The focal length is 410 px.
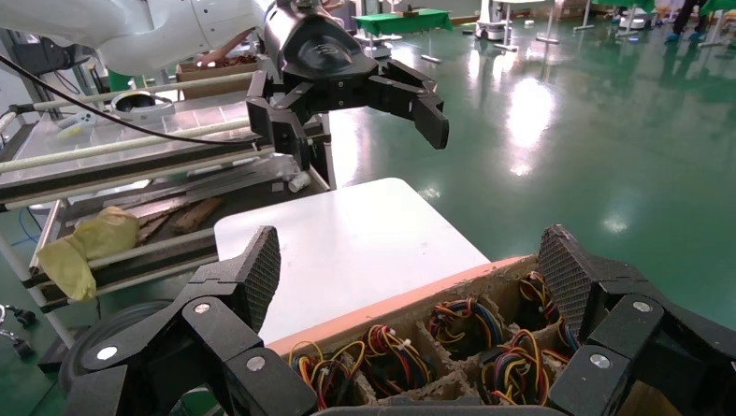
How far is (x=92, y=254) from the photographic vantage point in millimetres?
1414

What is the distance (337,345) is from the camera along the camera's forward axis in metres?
0.436

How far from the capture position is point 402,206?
3.520 ft

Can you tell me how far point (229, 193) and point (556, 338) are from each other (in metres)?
1.545

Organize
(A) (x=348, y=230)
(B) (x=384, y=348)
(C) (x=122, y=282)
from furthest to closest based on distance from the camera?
(C) (x=122, y=282) → (A) (x=348, y=230) → (B) (x=384, y=348)

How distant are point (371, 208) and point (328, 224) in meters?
0.127

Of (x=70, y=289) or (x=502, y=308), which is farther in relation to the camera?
(x=70, y=289)

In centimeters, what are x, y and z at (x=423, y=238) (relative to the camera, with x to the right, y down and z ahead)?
(13.0, 7.3, 95.2)

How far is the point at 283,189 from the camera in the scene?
5.715ft

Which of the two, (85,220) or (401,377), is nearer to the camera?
(401,377)

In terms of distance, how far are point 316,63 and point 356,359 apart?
0.300 m

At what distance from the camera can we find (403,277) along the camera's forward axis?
0.844 metres

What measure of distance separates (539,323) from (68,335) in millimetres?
1604

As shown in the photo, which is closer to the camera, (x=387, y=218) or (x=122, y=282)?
(x=387, y=218)

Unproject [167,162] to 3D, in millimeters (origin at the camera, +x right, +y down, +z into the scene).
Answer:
(-608, -139, 1260)

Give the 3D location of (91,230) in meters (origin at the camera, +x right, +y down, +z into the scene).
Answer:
(-0.970, 0.080, 1.452)

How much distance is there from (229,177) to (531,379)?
1.664m

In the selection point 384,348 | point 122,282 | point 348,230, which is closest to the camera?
point 384,348

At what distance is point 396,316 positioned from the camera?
1.527 feet

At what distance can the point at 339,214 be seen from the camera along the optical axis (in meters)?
1.059

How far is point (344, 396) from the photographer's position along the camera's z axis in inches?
15.73

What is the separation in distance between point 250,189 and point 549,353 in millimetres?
1535

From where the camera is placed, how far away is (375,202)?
110.0 cm
